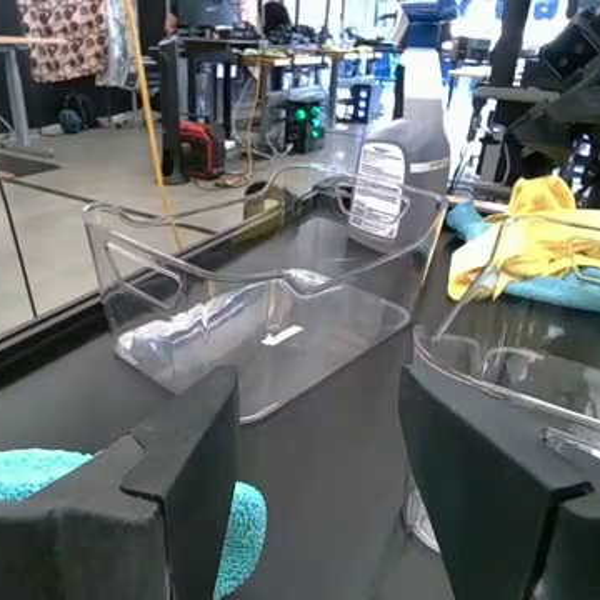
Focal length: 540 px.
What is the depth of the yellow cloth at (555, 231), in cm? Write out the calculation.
True size ≈ 9.7 cm
Edges: (543, 177), (564, 272)
Apparent size = √((564 - 543)² + (272 - 177)²) = 97 px
Depth = focal length × true size / apparent size = 540 × 9.7 / 97 = 54.0 cm
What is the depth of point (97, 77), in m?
5.345
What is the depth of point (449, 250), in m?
0.635
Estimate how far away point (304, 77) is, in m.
4.954
